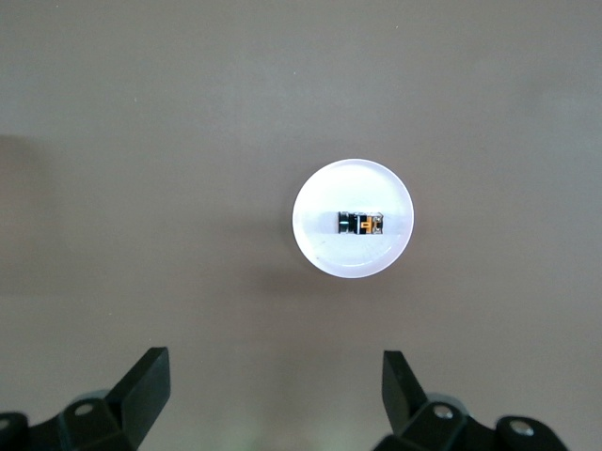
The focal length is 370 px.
1. Which side would I find the white plate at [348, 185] on relative to my fingers, left or right? Tell me briefly.
Looks like right.
2. which way in the cam pic up or down so the jaws face the white plate
Tell me briefly.
Up, in the camera frame.
3. Determine if the end effector, advanced 700 mm along its pointing direction, would still be short of the white plate.
no
